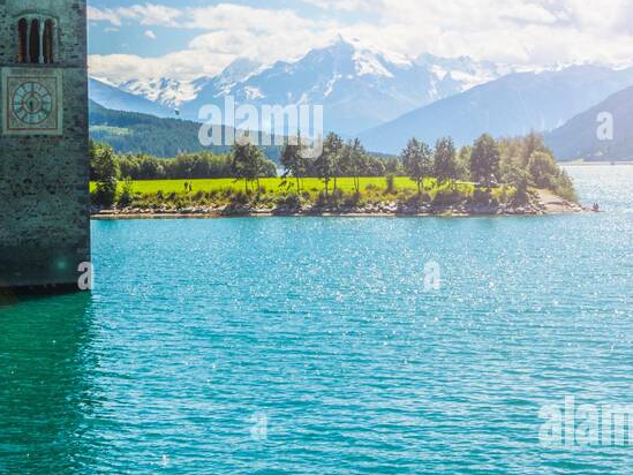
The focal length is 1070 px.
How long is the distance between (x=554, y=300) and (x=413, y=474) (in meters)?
47.0

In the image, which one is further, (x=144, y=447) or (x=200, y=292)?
(x=200, y=292)

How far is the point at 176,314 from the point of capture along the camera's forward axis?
66167mm

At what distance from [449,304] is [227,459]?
42.7 metres

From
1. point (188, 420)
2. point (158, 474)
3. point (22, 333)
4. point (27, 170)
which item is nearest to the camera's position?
point (158, 474)

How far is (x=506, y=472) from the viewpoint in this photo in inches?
1290

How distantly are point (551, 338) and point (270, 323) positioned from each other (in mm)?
16046

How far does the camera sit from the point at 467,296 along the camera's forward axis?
259ft

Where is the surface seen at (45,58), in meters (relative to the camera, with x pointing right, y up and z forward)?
(-17.47, 11.54, 67.78)

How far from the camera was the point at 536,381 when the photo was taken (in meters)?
47.3

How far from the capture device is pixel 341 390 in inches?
1756

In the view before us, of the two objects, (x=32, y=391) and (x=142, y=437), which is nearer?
(x=142, y=437)

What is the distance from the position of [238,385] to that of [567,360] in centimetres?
1742

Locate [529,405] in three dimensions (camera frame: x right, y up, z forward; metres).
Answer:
(8.17, -6.42, 42.17)

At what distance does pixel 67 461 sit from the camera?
33.2 meters

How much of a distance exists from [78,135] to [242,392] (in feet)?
101

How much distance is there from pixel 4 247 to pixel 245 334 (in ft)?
60.2

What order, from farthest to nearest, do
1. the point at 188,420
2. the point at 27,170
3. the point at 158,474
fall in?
1. the point at 27,170
2. the point at 188,420
3. the point at 158,474

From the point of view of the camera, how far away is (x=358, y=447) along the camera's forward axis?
35.1 metres

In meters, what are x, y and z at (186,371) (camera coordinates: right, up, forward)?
(-5.80, -5.94, 47.67)

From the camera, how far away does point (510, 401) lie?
141ft

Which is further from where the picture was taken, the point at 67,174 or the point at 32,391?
the point at 67,174

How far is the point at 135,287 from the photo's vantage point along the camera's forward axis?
79.5 metres
